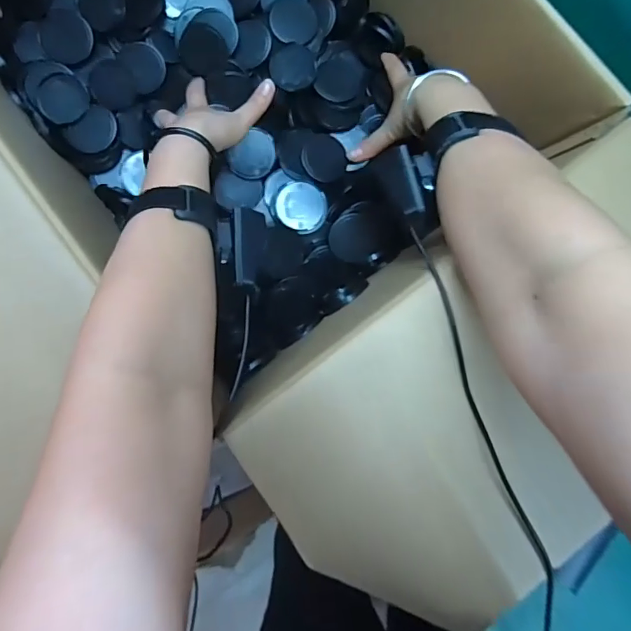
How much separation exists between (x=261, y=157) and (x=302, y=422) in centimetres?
26.4

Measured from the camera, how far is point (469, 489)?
0.340m

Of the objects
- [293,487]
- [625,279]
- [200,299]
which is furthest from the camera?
[293,487]

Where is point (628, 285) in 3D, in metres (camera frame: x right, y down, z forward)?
(0.137, -0.017, 0.222)

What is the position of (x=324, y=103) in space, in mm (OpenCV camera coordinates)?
(9, -230, 477)

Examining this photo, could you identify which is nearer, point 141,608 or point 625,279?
point 141,608

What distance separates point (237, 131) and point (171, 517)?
1.027ft

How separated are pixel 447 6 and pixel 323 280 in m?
0.291

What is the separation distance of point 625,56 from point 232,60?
30.34 inches

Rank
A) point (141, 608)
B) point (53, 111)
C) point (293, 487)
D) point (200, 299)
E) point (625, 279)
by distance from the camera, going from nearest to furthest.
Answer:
point (141, 608), point (625, 279), point (200, 299), point (293, 487), point (53, 111)

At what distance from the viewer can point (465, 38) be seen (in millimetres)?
430

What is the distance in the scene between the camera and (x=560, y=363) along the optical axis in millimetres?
230

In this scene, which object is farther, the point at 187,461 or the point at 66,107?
the point at 66,107

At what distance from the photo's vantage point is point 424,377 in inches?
13.16

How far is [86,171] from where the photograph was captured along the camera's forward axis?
0.460 meters

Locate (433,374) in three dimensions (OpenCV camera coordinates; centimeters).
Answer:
(7.6, 3.4, 33.4)

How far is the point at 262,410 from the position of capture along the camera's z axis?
32.7cm

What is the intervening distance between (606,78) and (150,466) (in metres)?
0.400

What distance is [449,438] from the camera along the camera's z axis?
0.338 meters

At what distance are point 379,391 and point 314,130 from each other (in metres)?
0.288

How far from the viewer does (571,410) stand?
0.226 meters

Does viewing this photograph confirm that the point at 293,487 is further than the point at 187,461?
Yes

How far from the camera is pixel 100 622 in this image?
6.98 inches
